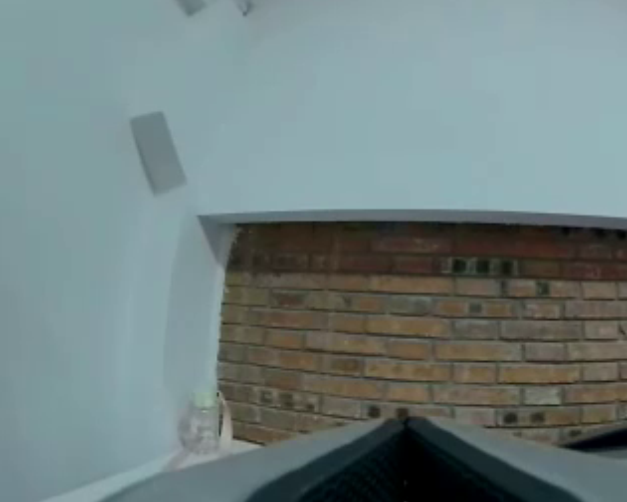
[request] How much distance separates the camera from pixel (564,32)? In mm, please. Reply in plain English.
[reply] The estimated depth of pixel (564,32) from the camera is 654 mm.
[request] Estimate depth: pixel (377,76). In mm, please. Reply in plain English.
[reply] Pixel (377,76) sits 833 mm from the camera.
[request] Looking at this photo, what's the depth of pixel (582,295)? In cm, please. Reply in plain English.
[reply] From the lens, pixel (582,295) is about 59.6 cm away.
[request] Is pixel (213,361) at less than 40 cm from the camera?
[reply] no
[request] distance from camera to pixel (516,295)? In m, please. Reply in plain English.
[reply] The distance between the lens and pixel (516,295) is 0.671 m.
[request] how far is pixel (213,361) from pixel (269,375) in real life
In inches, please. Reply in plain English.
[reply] distance from pixel (269,375) to pixel (213,361) is roughly 8.1 in
